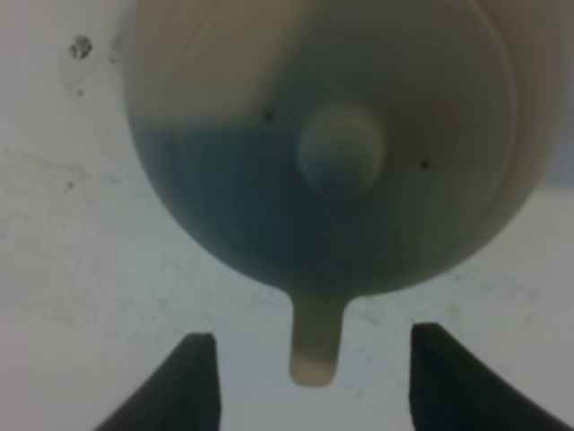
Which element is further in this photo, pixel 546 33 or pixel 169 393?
pixel 546 33

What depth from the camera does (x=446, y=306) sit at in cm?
18.3

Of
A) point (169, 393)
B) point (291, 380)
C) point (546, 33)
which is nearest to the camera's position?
point (169, 393)

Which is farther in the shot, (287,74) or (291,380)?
(291,380)

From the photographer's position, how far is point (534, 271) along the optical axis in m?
0.175

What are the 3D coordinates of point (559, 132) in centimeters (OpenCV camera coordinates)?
(7.7, -2.4, 15.7)

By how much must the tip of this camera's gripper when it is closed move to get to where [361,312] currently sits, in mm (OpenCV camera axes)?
(22, 3, 66)

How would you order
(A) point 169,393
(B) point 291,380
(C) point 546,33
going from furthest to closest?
1. (B) point 291,380
2. (C) point 546,33
3. (A) point 169,393

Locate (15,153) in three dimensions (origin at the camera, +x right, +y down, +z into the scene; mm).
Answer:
(-83, -19, 167)

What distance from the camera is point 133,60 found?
5.89 inches

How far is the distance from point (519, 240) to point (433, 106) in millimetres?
56

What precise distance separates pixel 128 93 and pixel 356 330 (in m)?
0.107

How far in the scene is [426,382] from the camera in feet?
0.344

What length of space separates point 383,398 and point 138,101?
0.133m

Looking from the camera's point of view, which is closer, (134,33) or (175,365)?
(175,365)

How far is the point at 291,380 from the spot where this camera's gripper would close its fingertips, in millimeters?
84

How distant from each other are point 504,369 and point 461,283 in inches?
1.49

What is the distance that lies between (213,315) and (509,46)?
12.3 centimetres

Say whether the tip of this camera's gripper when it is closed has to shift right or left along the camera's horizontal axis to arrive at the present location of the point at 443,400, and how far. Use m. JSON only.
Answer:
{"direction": "right", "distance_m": 0.024}

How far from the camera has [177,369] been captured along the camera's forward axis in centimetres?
9.9

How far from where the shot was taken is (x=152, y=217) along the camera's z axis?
0.174 metres

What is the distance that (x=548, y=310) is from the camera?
180 mm

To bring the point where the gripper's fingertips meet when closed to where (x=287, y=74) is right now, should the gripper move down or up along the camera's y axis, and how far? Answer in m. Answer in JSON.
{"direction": "up", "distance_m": 0.067}

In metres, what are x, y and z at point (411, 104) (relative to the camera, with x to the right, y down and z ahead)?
(0.032, -0.030, 0.146)

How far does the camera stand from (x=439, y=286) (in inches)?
7.09

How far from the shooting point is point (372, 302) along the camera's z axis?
0.184 meters

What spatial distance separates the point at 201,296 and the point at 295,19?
95 mm
